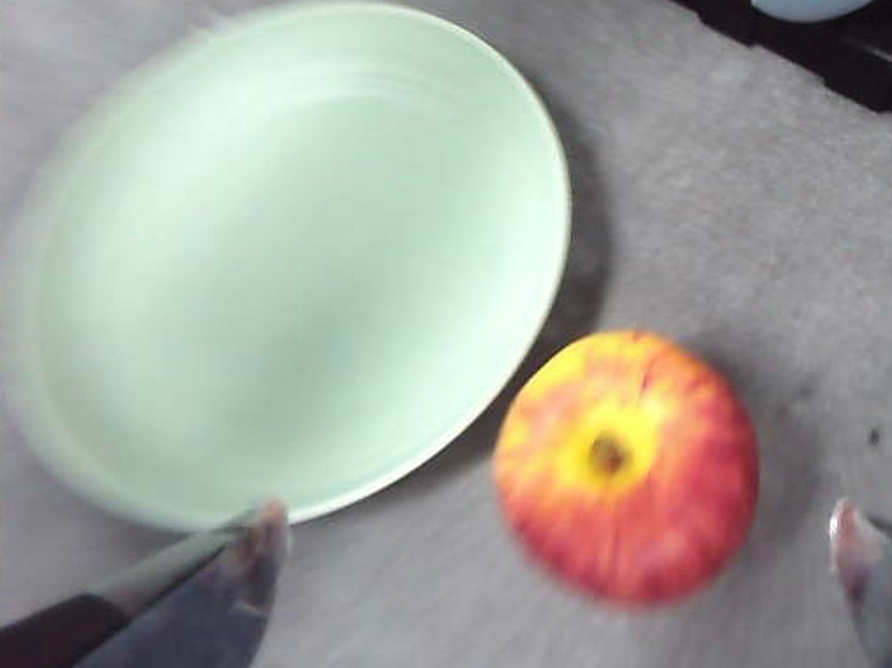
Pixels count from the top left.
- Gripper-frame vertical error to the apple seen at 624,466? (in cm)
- 2.1cm down
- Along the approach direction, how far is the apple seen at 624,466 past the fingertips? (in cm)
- 6.0cm
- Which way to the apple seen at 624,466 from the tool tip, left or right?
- Right
